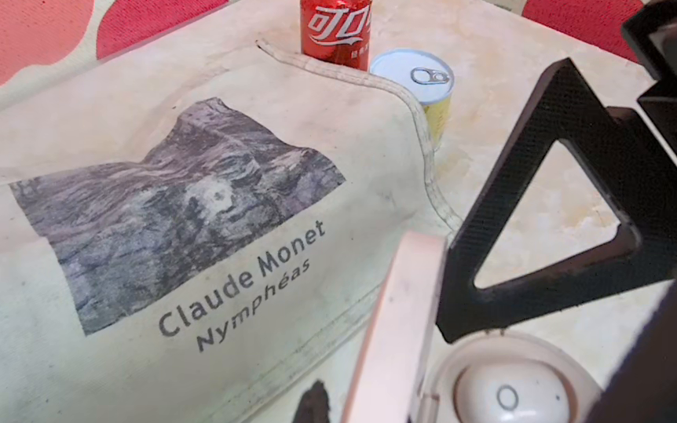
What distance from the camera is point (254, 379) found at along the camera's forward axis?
12.93 inches

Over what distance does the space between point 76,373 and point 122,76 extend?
34.6 cm

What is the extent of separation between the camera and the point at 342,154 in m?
0.354

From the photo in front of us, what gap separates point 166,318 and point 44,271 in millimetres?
62

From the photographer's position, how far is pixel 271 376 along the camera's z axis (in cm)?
33.4

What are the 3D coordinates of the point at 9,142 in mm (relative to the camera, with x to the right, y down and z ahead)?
(-283, -59, 459)

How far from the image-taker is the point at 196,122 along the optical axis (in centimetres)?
40.6

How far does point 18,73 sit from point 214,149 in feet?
0.996

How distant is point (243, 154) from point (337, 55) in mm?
159

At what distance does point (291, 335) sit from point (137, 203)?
11.8 centimetres

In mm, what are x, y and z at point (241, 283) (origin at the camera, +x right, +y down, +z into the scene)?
(-53, 34, 301)

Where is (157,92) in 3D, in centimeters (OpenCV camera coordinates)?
(-17.8, -11.2, 51.4)

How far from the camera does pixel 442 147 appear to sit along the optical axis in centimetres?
47.9

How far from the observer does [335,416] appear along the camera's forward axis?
0.330m

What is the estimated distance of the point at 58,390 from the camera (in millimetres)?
260

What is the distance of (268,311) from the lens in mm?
319

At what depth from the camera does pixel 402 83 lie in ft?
1.424
